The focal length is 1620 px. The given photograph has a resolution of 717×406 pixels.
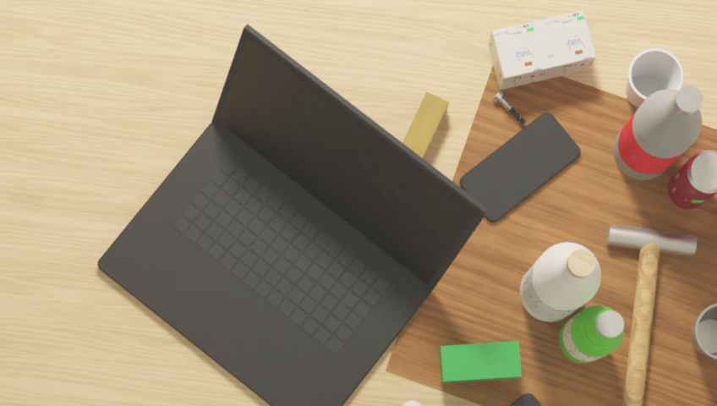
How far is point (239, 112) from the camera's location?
79.84 inches

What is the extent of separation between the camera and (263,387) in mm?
2030

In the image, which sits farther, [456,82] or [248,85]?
[456,82]

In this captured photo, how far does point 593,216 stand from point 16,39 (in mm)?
782

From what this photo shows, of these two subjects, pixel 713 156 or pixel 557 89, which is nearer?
pixel 713 156

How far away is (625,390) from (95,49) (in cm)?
80.7

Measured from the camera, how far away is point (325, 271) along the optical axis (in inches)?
80.83

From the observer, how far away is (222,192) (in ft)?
6.786

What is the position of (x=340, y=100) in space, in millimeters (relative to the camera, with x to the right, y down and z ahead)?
(-21, -119, 1884)

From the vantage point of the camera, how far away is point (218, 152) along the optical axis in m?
2.078

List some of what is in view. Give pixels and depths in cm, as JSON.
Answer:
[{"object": "block", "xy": [479, 362], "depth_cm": 199.6}]

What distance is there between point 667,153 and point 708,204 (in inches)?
7.90

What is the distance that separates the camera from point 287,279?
6.731ft

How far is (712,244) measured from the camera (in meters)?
2.071

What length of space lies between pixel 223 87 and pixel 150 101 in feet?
0.444

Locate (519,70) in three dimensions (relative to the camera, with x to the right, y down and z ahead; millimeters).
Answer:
(203, -166, 2040)

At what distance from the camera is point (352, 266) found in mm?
2053
